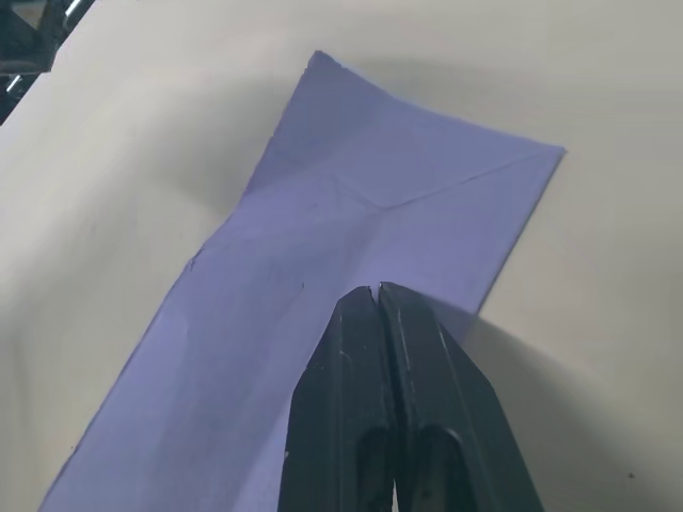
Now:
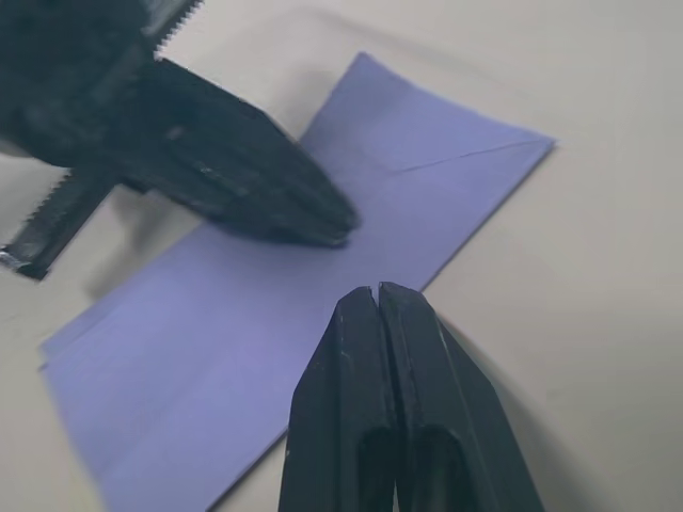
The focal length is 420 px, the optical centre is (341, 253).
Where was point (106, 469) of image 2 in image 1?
out of view
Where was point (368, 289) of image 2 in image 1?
on the gripper
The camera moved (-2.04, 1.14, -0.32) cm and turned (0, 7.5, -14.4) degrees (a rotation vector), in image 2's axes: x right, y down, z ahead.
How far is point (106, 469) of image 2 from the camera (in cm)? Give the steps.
Match in image 1: out of view, so can't triangulate
Estimated depth ≈ 10.3 cm
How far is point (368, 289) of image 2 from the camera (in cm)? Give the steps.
Match in image 1: it moves with the camera, so can't triangulate
Estimated depth ≈ 8.8 cm
